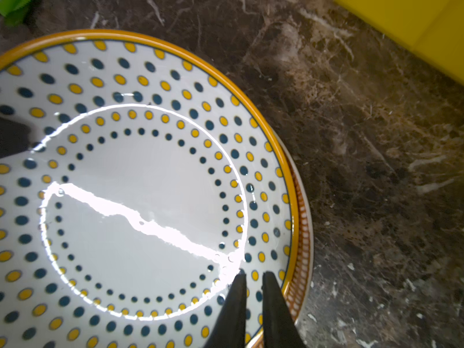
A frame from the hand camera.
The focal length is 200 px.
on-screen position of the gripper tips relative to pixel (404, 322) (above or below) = above
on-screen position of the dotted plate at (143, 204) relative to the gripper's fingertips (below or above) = above
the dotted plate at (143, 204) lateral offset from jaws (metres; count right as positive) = -0.077
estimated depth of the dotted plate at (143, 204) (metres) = 0.138
